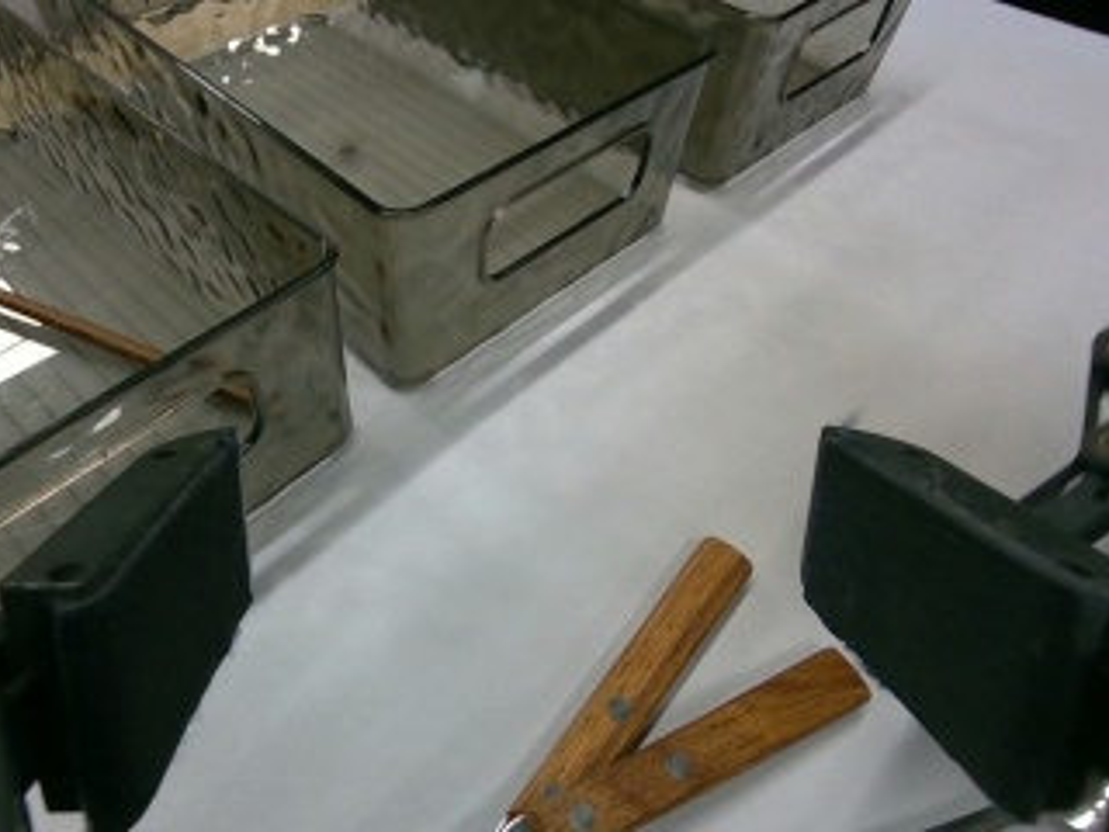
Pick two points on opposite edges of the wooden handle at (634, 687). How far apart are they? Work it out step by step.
True size ~ 1.5 cm
Edges: (612, 671), (662, 707)
Size in the image = sqrt((662 - 612)**2 + (707 - 671)**2) = 62 px
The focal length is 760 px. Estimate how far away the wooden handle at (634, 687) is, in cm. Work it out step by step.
Depth = focal length * true size / size in the image = 760 * 1.5 / 62 = 18.4 cm
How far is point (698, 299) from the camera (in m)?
0.298
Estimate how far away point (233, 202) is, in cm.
22.0
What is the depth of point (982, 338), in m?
0.289
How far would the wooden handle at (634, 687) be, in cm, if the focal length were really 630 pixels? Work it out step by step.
Depth = focal length * true size / size in the image = 630 * 1.5 / 62 = 15.2 cm
